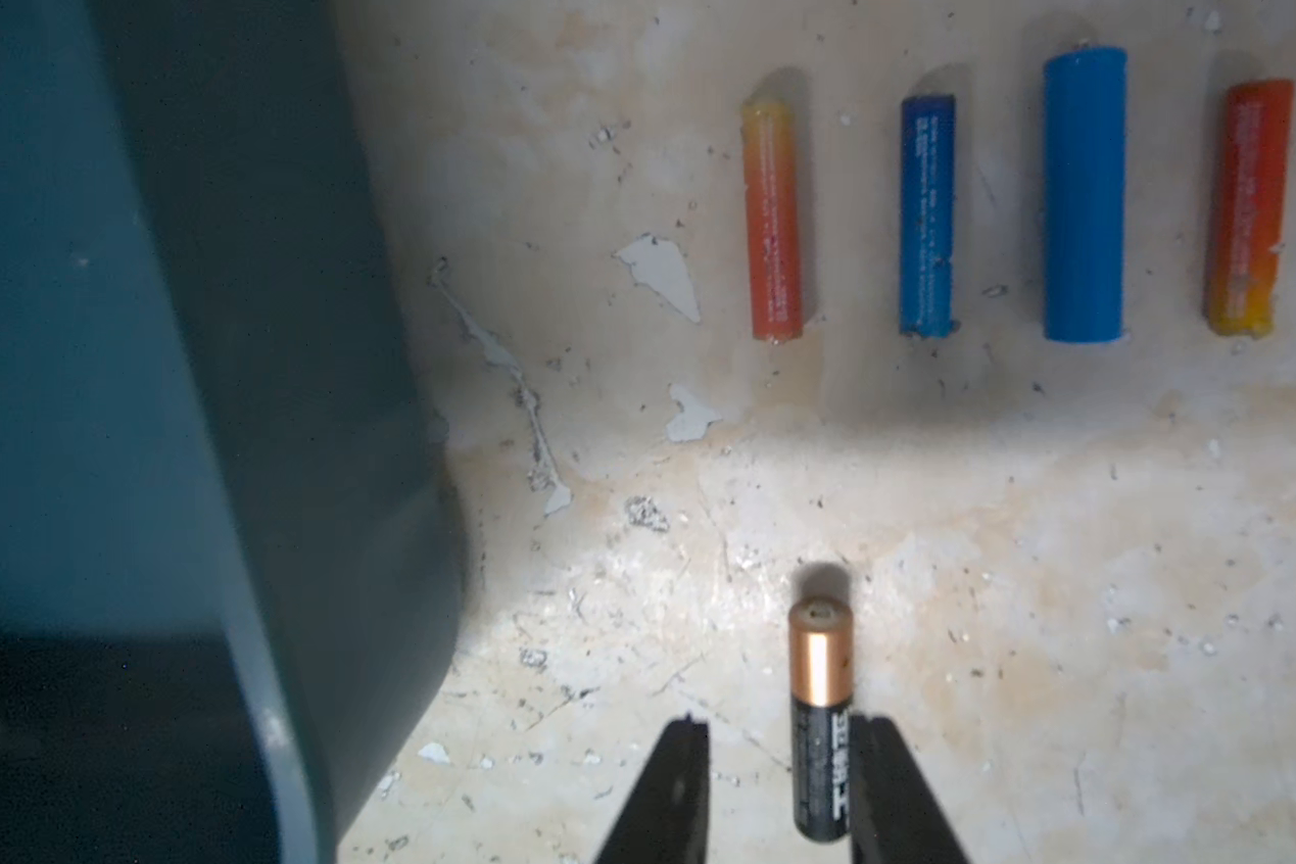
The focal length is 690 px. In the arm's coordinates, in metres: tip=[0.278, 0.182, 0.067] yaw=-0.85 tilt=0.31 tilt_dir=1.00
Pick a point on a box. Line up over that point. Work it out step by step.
Box: pixel (13, 298)
Where the gripper would land: (773, 569)
Gap right in the image ≈ -0.166 m
Gap up in the image ≈ 0.054 m
Image right, in the arm's axes = (cos(yaw), sin(yaw)) = (cos(-0.85), sin(-0.85)) = (0.660, -0.751)
Image up, in the arm's axes = (-sin(yaw), cos(yaw)) = (0.751, 0.660)
Move = gap right × image right + gap up × image up = -0.166 × (0.660, -0.751) + 0.054 × (0.751, 0.660) = (-0.069, 0.160) m
Goal = tip + move = (0.278, 0.182) + (-0.069, 0.160) = (0.209, 0.342) m
Length of the move = √((-0.069)² + 0.160²) = 0.174 m
Lined up before moving (within 0.02 m)? 0.174 ≥ 0.02, so no
